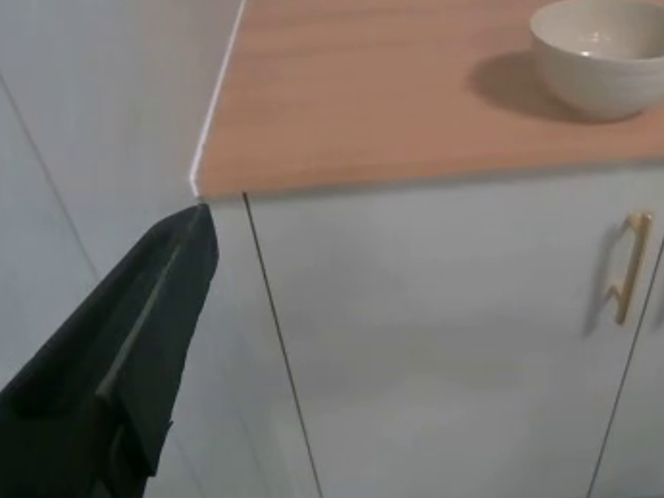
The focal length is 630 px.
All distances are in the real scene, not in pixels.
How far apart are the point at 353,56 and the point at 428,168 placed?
8.72 inches

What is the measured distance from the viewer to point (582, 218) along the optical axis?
1.682 ft

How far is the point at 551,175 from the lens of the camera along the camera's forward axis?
47.7 cm

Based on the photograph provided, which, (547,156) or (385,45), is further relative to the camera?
(385,45)

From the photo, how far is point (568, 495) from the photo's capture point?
99.1cm

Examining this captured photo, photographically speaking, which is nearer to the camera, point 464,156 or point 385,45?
point 464,156

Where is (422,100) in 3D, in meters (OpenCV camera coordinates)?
(0.082, -0.133, 0.557)

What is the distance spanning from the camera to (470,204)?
1.642 ft

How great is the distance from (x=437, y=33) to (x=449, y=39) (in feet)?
0.073

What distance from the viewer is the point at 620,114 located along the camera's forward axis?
0.499 metres

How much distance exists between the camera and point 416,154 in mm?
487

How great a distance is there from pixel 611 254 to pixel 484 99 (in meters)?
0.184

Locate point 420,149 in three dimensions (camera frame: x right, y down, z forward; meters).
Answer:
(0.071, -0.080, 0.494)

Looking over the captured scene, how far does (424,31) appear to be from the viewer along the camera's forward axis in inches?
27.25

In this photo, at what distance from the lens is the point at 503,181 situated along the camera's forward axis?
484 mm

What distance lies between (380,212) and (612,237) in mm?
211

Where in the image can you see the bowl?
[614,54]

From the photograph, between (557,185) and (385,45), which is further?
(385,45)
